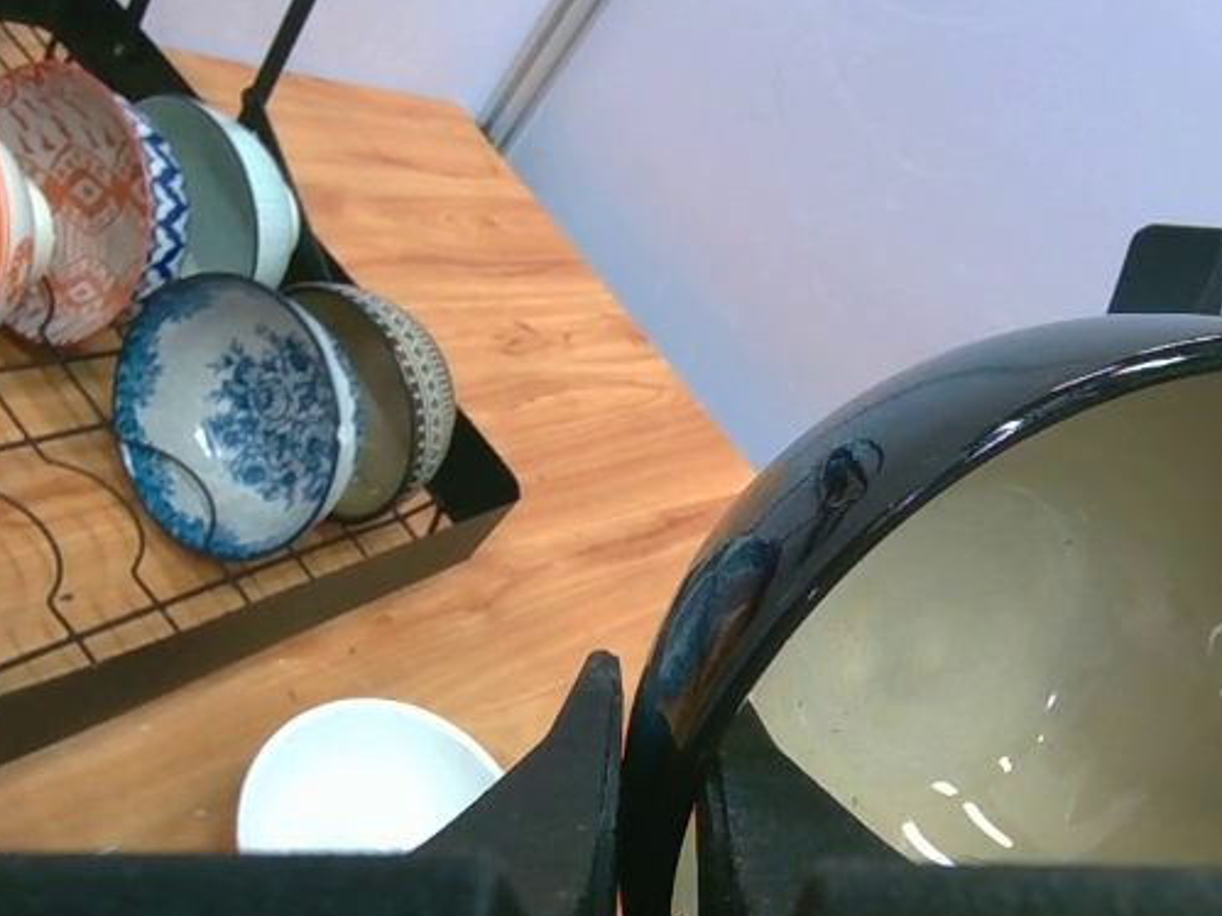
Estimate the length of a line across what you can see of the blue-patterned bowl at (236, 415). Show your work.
Real size ≈ 11.6 cm
Edges: (169, 285), (295, 537)
Size in the image = √((295 - 169)² + (537 - 285)²) = 282 px
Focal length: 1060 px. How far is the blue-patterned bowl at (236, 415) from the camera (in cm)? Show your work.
Distance from the camera = focal length · real size / size in the image = 1060 · 11.6 / 282 = 43.6 cm
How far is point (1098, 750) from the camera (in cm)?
15.4
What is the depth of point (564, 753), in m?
0.106
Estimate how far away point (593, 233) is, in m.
0.954
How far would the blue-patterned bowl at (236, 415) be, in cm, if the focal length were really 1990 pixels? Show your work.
Distance from the camera = focal length · real size / size in the image = 1990 · 11.6 / 282 = 81.9 cm
